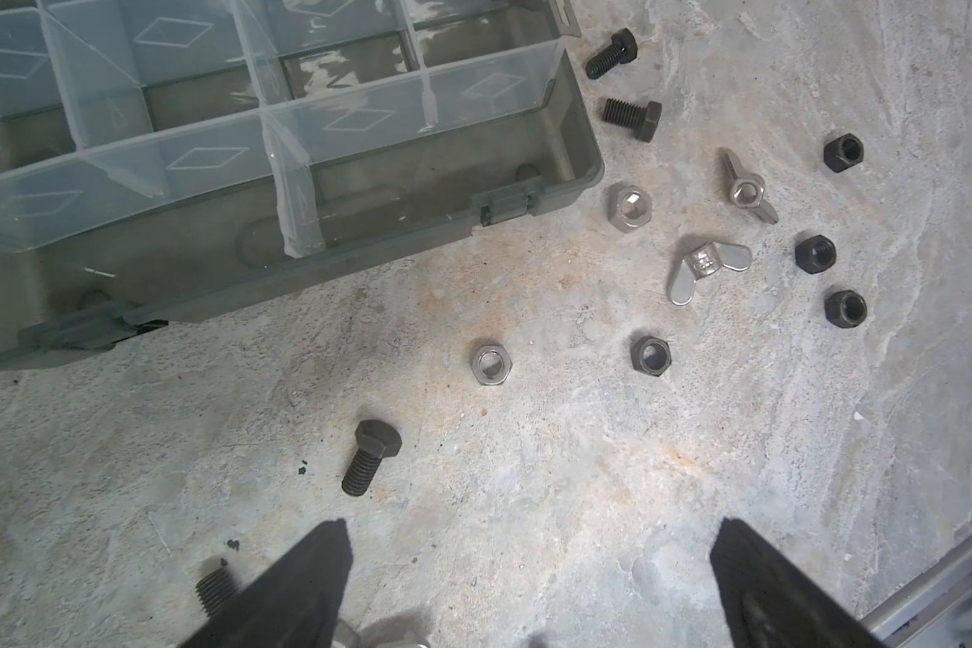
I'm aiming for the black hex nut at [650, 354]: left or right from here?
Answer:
Right
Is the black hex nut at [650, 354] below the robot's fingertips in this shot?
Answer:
No
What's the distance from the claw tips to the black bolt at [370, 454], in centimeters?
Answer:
~14.6 centimeters
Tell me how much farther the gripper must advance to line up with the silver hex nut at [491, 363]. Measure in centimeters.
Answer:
~14.2 centimeters
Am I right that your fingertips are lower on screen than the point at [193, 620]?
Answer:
No
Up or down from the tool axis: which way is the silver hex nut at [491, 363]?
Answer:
Down
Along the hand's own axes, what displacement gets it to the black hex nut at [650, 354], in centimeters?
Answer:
7.6 centimeters to the right / 5.6 centimeters down / 15.5 centimeters forward
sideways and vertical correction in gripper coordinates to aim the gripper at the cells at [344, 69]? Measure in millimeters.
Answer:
110 millimeters to the left / 92 millimeters up
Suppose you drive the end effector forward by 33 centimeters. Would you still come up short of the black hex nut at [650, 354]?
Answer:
No
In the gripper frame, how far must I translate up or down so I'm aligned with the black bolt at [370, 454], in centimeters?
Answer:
7.2 centimeters down
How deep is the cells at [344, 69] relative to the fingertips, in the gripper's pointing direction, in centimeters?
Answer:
~22.1 centimeters
